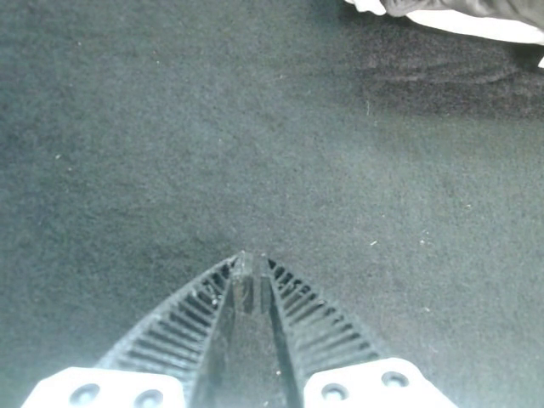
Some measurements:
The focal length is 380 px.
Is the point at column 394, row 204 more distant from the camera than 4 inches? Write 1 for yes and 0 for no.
1

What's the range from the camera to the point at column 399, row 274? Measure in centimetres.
16.7

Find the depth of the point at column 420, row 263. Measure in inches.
6.7

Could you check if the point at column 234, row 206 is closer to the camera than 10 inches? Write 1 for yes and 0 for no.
1

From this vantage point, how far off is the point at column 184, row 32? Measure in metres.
0.181

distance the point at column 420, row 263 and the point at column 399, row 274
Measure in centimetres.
1.1

